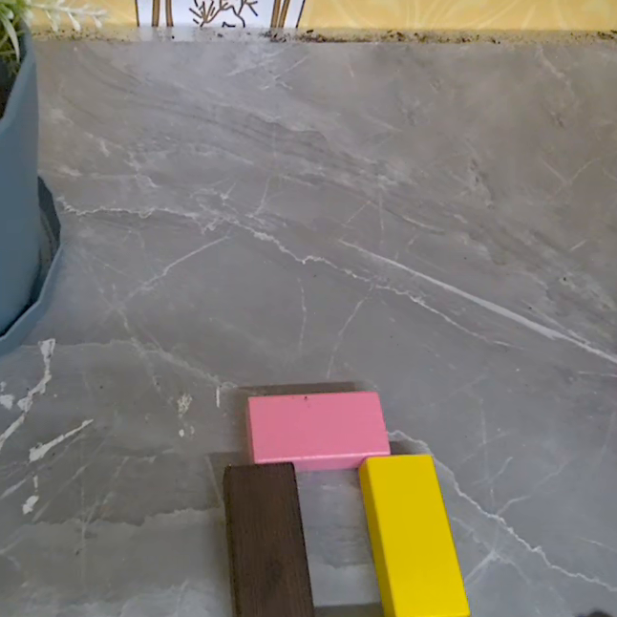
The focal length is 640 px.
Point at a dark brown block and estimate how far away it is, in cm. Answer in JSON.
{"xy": [267, 553], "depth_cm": 24.8}
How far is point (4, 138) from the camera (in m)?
0.20
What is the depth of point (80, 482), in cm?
26.9
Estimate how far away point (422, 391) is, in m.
0.31
